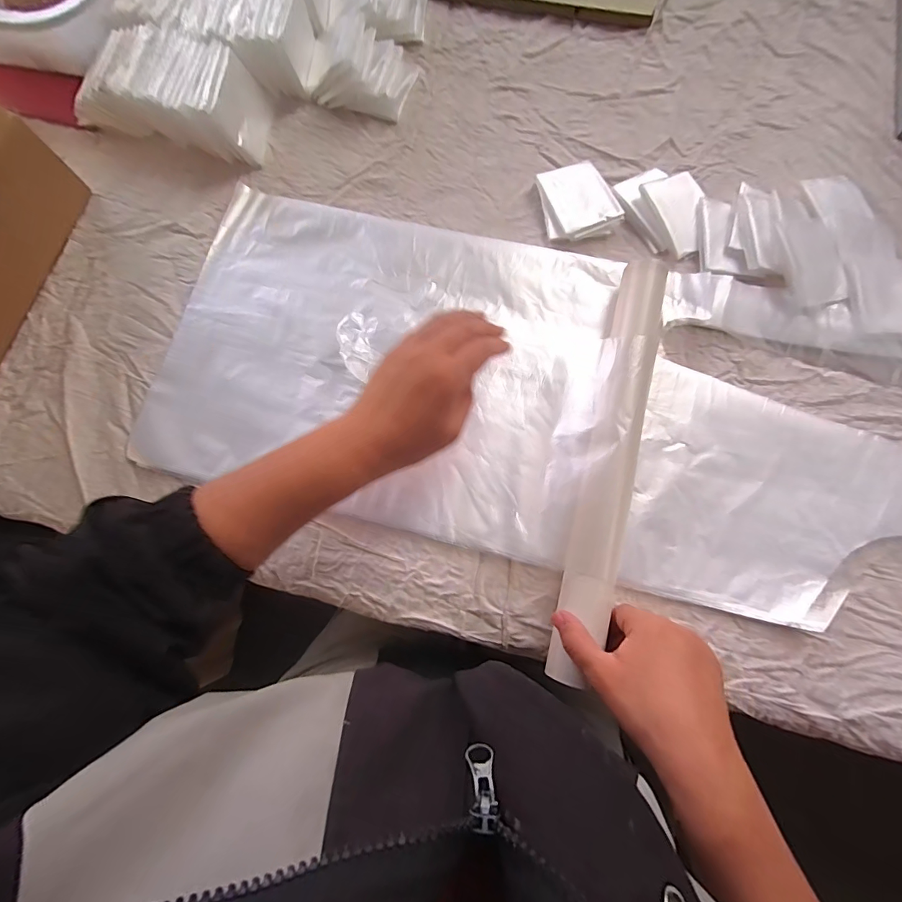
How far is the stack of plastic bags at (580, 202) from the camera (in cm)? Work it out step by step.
Edge pixels: (544, 224), (622, 207)
Physical span ≈ 8.2 cm
Span in pixels = sqrt((622 - 544)^2 + (224 - 207)^2) = 80 px
Focal length ≈ 430 px
Depth = focal length * physical span / span in pixels = 430 * 8.2 / 80 = 44.1 cm
